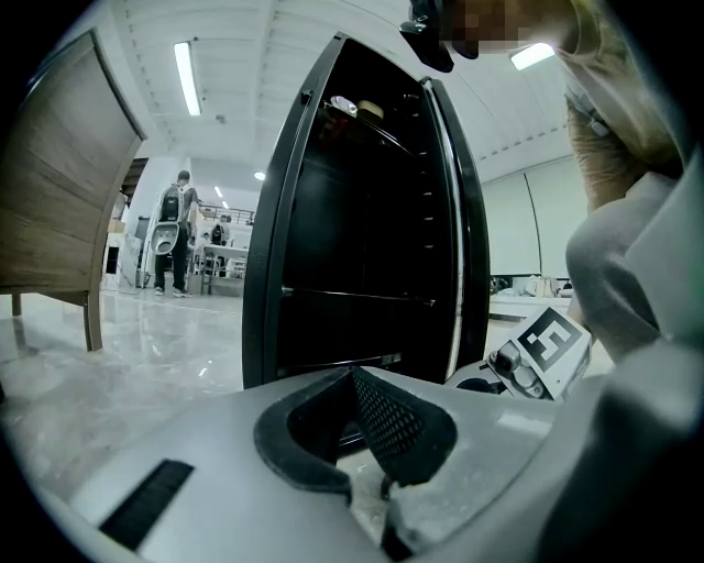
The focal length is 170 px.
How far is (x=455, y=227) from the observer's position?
330 mm

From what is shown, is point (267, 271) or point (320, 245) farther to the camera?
point (320, 245)

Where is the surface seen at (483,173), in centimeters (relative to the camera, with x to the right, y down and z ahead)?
(264.7, -220.4, 249.5)

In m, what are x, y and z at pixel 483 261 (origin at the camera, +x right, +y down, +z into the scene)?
(0.276, -0.044, 0.297)

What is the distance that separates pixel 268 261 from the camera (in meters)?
0.151

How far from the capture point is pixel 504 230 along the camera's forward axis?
238.2cm

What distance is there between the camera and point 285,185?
0.511 feet

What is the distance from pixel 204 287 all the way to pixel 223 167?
2.818 metres

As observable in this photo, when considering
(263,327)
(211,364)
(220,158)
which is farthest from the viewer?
(220,158)

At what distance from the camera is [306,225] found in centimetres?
46.4

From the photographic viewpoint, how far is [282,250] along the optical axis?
157 mm

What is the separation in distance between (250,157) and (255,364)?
430.1 centimetres

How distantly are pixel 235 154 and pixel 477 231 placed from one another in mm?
4357

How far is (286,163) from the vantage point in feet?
0.515

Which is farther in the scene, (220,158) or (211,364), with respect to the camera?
(220,158)

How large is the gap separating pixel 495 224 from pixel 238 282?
488.8cm

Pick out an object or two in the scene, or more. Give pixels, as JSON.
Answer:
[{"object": "wooden cabinet", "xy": [55, 199]}]

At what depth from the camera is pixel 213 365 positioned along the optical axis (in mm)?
439
